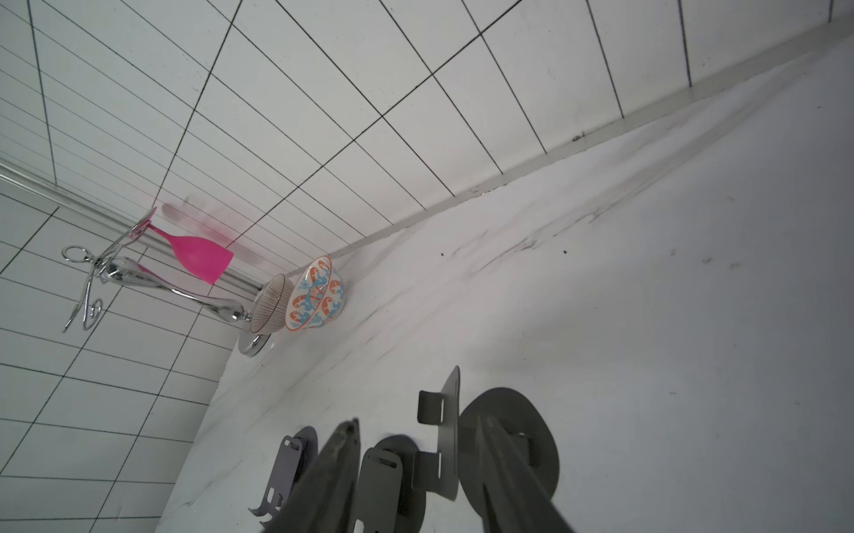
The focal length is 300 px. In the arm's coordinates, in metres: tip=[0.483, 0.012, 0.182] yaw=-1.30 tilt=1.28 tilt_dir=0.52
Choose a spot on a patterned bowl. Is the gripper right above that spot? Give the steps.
Patterned bowl: at (324, 304)
Going straight down, the gripper lands at: (578, 496)
Gap right in the image ≈ -0.270 m
Gap up in the image ≈ 0.228 m
Image right, in the arm's axes = (cos(yaw), sin(yaw)) = (cos(-1.30), sin(-1.30)) = (0.267, -0.964)
Image up, in the arm's axes = (-sin(yaw), cos(yaw)) = (0.964, 0.267)
Move = gap right · image right + gap up · image up = -0.270 · (0.267, -0.964) + 0.228 · (0.964, 0.267) = (0.148, 0.321) m
New position = tip + move = (0.483, 0.012) + (0.148, 0.321) = (0.631, 0.333) m
Distance to move = √(0.148² + 0.321²) = 0.353 m
Lined up (within 0.02 m)? 0.353 ≥ 0.02, so no
